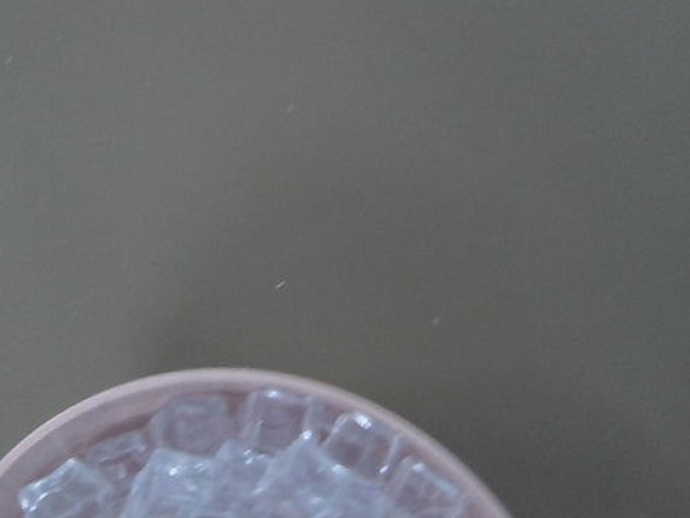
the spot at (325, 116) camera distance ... 30.5 centimeters
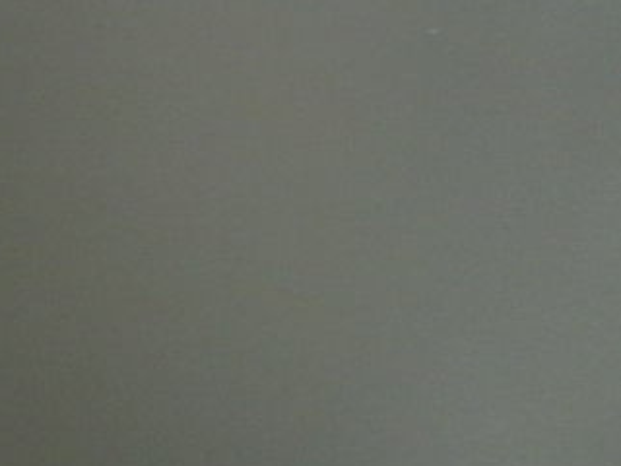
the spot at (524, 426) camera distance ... 36.4 centimeters
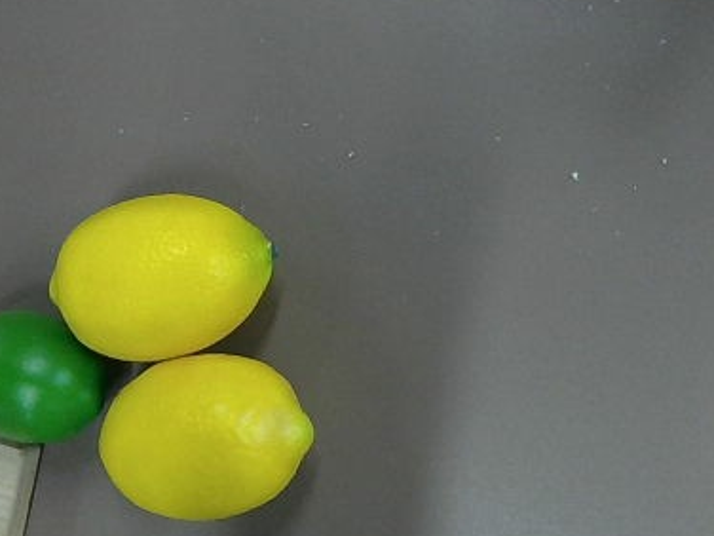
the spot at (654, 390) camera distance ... 36.0 centimeters
